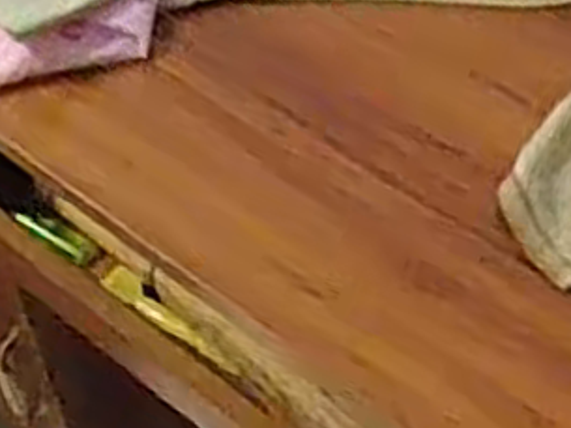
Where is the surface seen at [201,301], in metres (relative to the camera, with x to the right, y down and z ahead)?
(-0.051, 0.053, 0.798)

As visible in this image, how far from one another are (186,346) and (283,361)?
8.2 cm

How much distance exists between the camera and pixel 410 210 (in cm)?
72.0

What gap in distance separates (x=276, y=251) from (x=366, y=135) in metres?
0.082

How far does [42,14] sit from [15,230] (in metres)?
0.187

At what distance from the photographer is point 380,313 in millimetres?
714

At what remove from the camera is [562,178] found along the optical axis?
2.318ft

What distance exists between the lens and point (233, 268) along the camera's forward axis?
77.3cm

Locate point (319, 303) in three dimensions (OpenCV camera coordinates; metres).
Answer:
(0.018, 0.050, 0.741)

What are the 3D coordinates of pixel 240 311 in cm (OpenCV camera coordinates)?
(-2.6, 5.7, 77.7)

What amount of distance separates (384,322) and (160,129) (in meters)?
0.178

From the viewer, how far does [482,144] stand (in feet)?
2.362

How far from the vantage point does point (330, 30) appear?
0.778 m

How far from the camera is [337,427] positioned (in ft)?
2.443

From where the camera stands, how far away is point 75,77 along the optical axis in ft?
2.550

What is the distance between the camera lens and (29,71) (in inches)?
30.20
